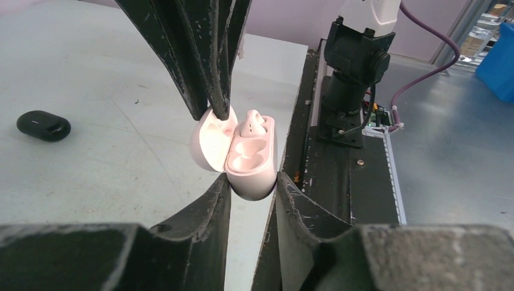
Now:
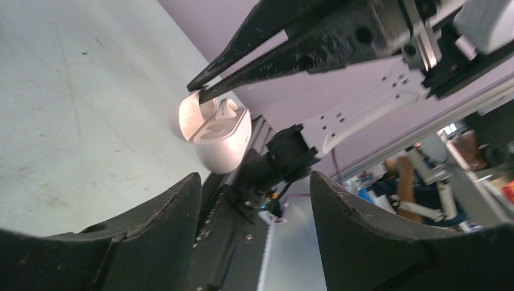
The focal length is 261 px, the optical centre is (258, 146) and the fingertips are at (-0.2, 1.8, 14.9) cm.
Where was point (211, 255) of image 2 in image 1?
[325, 199]
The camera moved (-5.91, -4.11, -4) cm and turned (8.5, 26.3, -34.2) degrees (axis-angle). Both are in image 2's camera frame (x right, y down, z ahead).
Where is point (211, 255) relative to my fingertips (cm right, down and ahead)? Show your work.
Same point in image 1: (325, 199)
Lens distortion: small
Without the rotation = (325, 199) rotated by (-8.5, -26.3, 34.2) degrees = (153, 235)
Disparity in x = 153 − 211 = -58 px
Pixels from centre = 153 − 258 = -105 px
Depth = (focal length × move right − pixels from centre × move ahead) ÷ disparity = (261 × (-5.91) − (-105) × (-4)) ÷ (-58) = (-1542.51 − 420) ÷ (-58) = -1962.51 ÷ (-58) = 33.8 cm
Right of the camera = (x − centre x) × depth ÷ focal length = (211 − 258) × 33.8 ÷ 261 = -6.1 cm
Down from the camera = (y − centre y) × depth ÷ focal length = (255 − 146) × 33.8 ÷ 261 = 14.1 cm
From the fingertips = (right, down, depth) − fingertips = (-6.1, 14.1, 33.8) − (-0.2, 1.8, 14.9) = (-5.9, 12.3, 18.9) cm
If I closed now, would that point be between the fingertips? no
